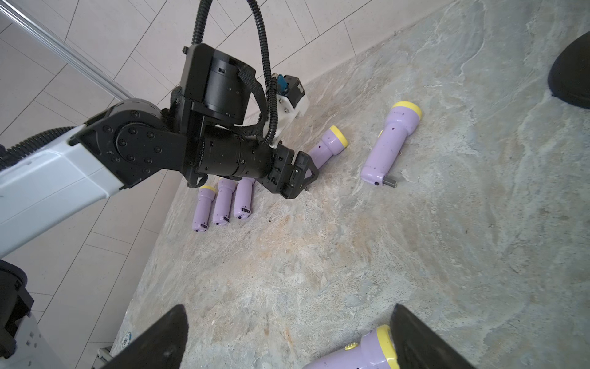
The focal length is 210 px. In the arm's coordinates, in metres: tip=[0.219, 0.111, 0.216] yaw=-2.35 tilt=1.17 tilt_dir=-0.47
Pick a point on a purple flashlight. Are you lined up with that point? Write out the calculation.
Purple flashlight: at (404, 116)
Where the gripper would land if lowered vertically: (382, 335)
Gap right in the image ≈ 0.095 m
Gap up in the image ≈ 0.254 m
Image right, in the arm's axes = (cos(yaw), sin(yaw)) = (cos(-2.35), sin(-2.35)) = (-0.703, -0.711)
Image up, in the arm's axes = (-sin(yaw), cos(yaw)) = (0.711, -0.703)
Move = gap right × image right + gap up × image up = 0.095 × (-0.703, -0.711) + 0.254 × (0.711, -0.703) = (0.114, -0.246) m
New position = tip + move = (0.219, 0.111) + (0.114, -0.246) = (0.333, -0.135) m
Distance to move = √(0.114² + (-0.246)²) = 0.271 m
Lined up (within 0.02 m)? 0.271 ≥ 0.02, so no
